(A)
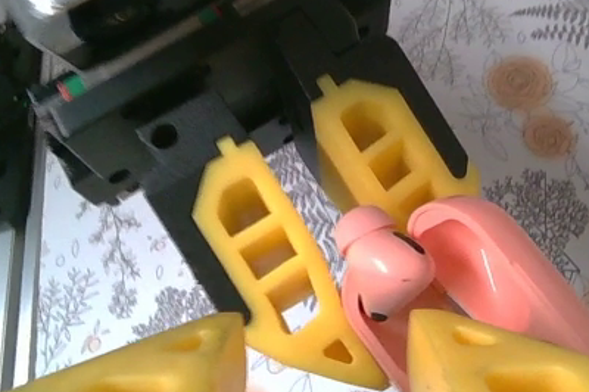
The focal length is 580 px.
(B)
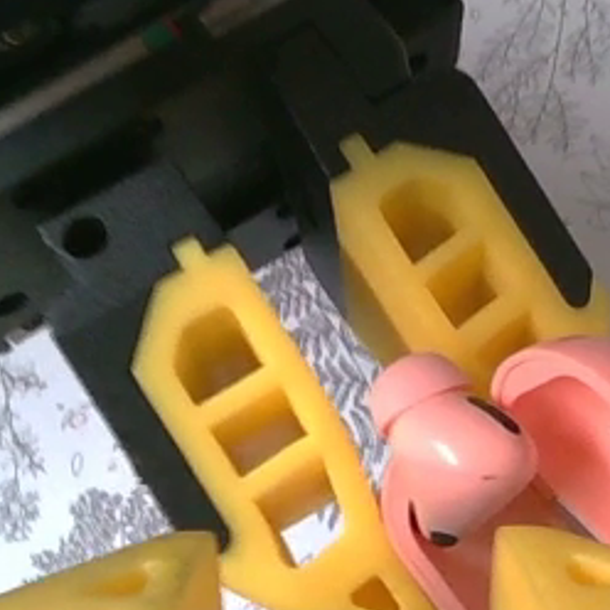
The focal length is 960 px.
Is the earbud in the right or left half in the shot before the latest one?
right

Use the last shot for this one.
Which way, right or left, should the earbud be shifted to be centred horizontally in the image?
left

